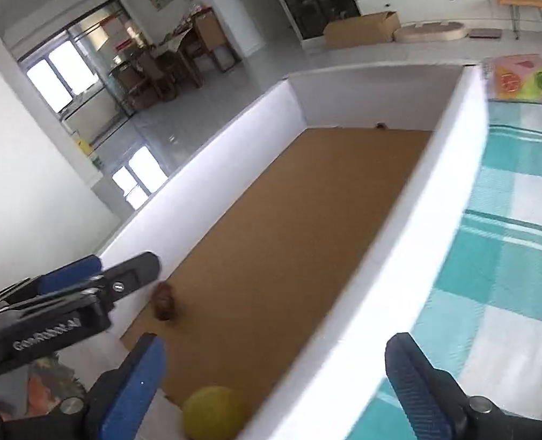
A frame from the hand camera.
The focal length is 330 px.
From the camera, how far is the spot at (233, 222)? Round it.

41 cm

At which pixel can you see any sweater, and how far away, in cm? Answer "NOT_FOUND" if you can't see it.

NOT_FOUND

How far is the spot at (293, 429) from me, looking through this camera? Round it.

13 cm

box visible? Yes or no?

yes

